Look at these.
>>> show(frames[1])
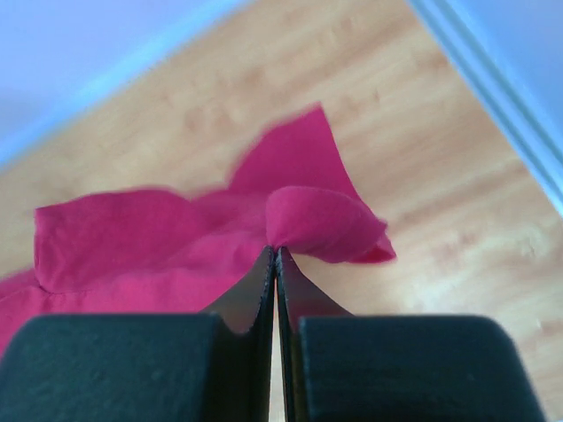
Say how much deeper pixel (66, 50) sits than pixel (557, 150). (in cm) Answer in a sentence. How much farther pixel (66, 50) is than pixel (557, 150) from the camera: 15.4 centimeters.
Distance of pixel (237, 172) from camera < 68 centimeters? yes
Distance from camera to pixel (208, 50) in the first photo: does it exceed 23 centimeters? yes
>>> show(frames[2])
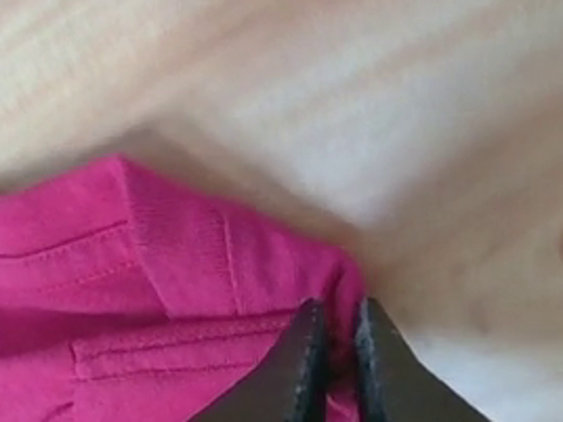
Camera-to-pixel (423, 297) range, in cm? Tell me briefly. Looking through the camera, pixel (423, 297) is about 14.6 centimeters away.
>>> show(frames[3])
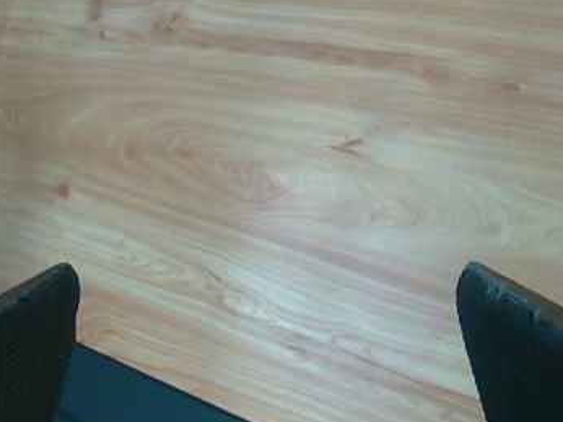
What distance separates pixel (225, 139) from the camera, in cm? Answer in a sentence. From the viewpoint of this photo, pixel (225, 139) is 47.8 centimeters away.
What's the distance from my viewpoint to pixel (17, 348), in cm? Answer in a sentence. In this image, the depth of pixel (17, 348) is roughly 11.5 centimeters.
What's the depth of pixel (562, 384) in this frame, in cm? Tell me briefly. The camera is separated from pixel (562, 384) by 10.0 centimeters.
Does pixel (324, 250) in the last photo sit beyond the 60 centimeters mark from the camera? no
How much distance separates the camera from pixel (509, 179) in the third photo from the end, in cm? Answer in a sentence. Measured from the camera, pixel (509, 179) in the third photo from the end is 40.5 centimeters away.
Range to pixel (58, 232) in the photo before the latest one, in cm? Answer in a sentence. Relative to the camera, pixel (58, 232) in the photo before the latest one sits at a depth of 16.8 centimeters.
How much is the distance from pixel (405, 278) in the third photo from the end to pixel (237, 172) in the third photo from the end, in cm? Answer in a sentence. distance from pixel (405, 278) in the third photo from the end to pixel (237, 172) in the third photo from the end is roughly 27.3 centimeters
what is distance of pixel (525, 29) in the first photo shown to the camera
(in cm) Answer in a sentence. The photo places pixel (525, 29) in the first photo shown at a depth of 40.1 centimeters.
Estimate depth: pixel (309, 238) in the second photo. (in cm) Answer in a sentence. Along the camera's viewing axis, pixel (309, 238) in the second photo is 14.9 centimeters out.
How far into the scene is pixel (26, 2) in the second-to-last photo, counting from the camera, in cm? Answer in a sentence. Pixel (26, 2) in the second-to-last photo lies at roughly 16.6 centimeters from the camera.
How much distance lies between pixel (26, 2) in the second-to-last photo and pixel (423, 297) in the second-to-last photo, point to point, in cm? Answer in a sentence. A string stretched from pixel (26, 2) in the second-to-last photo to pixel (423, 297) in the second-to-last photo would measure 9.7 centimeters.
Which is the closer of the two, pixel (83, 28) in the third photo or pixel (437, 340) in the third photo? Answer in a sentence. When pixel (83, 28) in the third photo and pixel (437, 340) in the third photo are compared by distance to the camera, the closer is pixel (437, 340) in the third photo.
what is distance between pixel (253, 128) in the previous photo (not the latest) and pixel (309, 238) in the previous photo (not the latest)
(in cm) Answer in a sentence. Pixel (309, 238) in the previous photo (not the latest) lies at a distance from pixel (253, 128) in the previous photo (not the latest) of about 2.3 centimeters.
